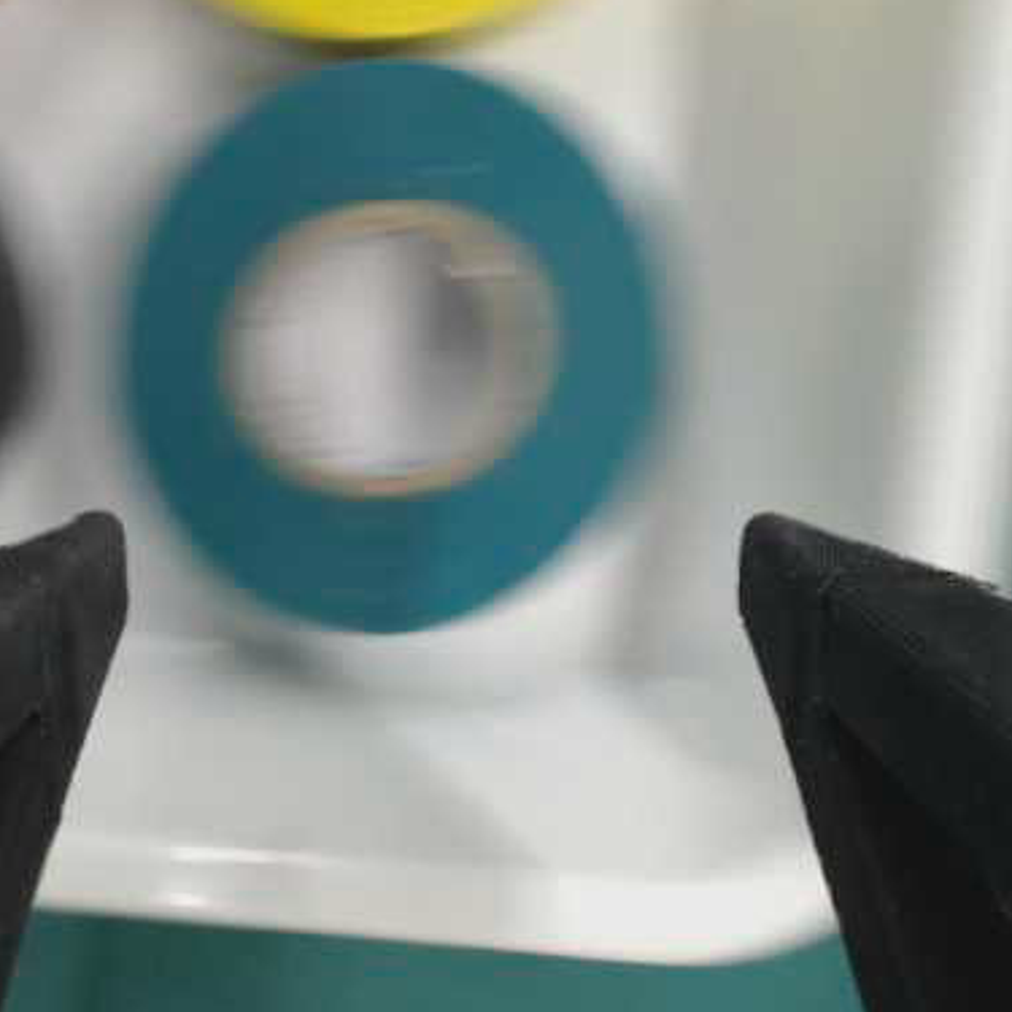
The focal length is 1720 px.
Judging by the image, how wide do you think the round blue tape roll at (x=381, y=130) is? 0.068 m
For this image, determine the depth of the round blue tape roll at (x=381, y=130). 0.215 m
